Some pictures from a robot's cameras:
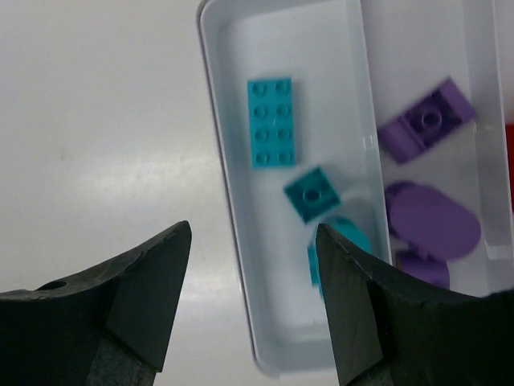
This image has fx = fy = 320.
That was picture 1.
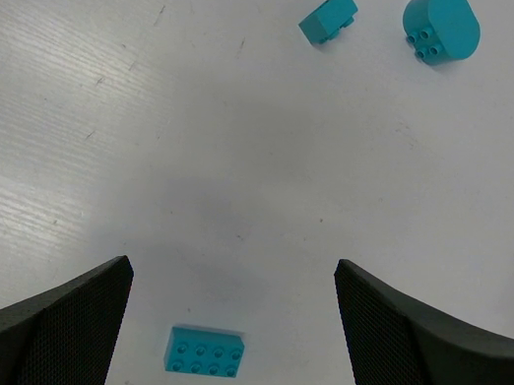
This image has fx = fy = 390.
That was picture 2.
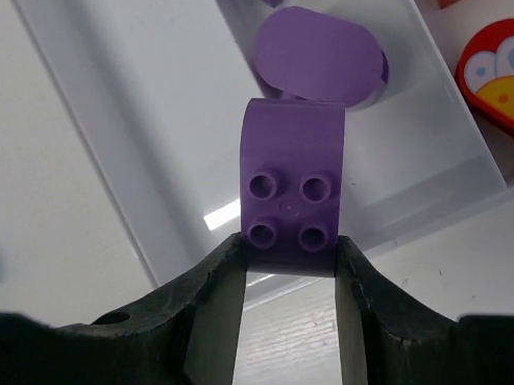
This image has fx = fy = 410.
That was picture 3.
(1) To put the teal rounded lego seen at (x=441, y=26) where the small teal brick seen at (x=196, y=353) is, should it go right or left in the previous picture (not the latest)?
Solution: left
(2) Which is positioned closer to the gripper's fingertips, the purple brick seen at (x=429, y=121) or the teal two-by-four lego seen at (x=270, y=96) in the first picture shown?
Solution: the teal two-by-four lego
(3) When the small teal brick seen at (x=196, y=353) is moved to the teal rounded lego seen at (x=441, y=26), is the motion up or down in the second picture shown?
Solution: up
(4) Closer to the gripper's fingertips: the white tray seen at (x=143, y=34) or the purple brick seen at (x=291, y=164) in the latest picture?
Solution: the purple brick
